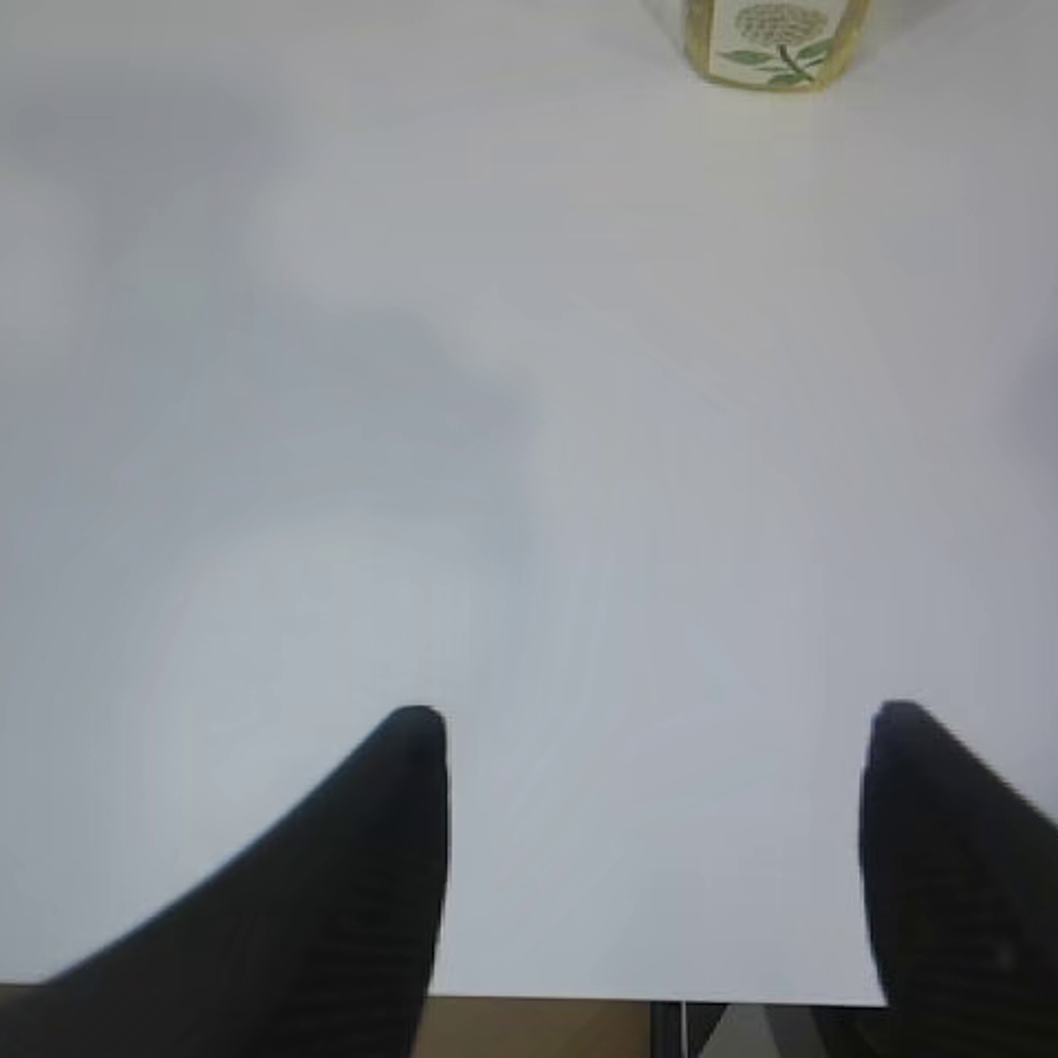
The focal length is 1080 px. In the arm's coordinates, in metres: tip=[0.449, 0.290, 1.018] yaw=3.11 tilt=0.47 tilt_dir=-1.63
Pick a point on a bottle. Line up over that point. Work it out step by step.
Bottle: at (772, 45)
Spot straight below the gripper: (631, 663)
Gap right in the image ~ 0.043 m
Gap up in the image ~ 0.201 m
Image right, in the arm's axes = (cos(yaw), sin(yaw)) = (cos(3.11), sin(3.11)) = (-1.000, 0.032)
Image up, in the arm's axes = (-sin(yaw), cos(yaw)) = (-0.032, -1.000)
Move = gap right * image right + gap up * image up = 0.043 * (-1.000, 0.032) + 0.201 * (-0.032, -1.000) = (-0.049, -0.200) m
Target = tip + move = (0.449, 0.290) + (-0.049, -0.200) = (0.400, 0.090) m
Distance to move = sqrt((-0.049)**2 + (-0.200)**2) = 0.206 m
Lined up already (within 0.02 m)? 0.206 >= 0.02, so no
